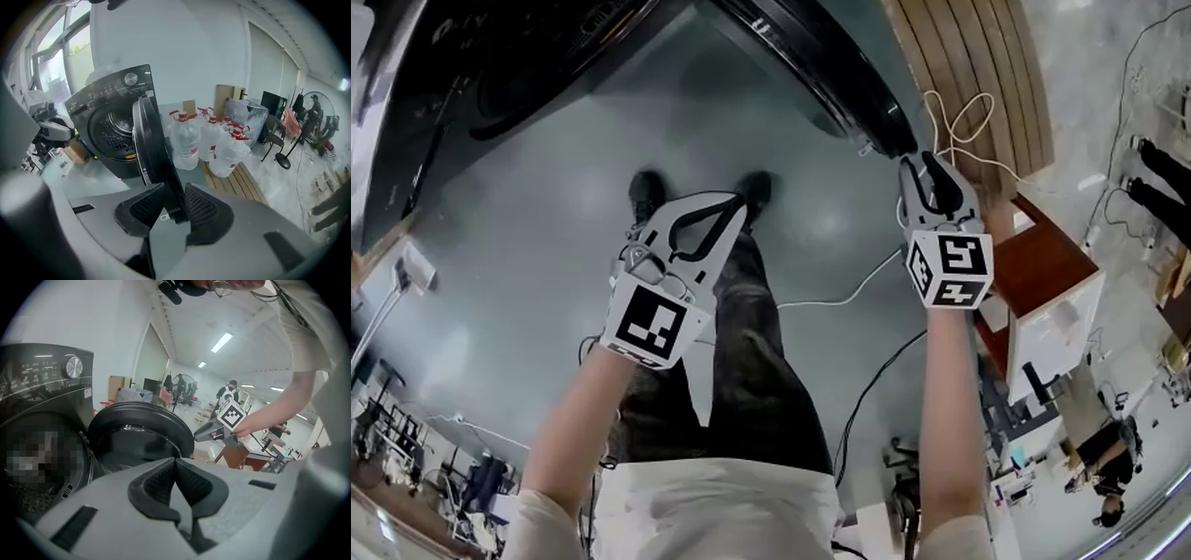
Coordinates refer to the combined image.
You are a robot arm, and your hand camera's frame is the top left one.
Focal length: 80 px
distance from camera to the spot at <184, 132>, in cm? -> It's roughly 59.2 cm from the lens.
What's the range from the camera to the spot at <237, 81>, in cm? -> I'd say 103.0 cm.
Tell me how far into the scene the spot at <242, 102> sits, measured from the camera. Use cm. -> 89.0 cm.
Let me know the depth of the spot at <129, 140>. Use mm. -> I'd estimate 594 mm.
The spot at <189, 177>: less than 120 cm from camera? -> yes
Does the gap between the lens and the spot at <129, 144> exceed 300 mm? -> yes
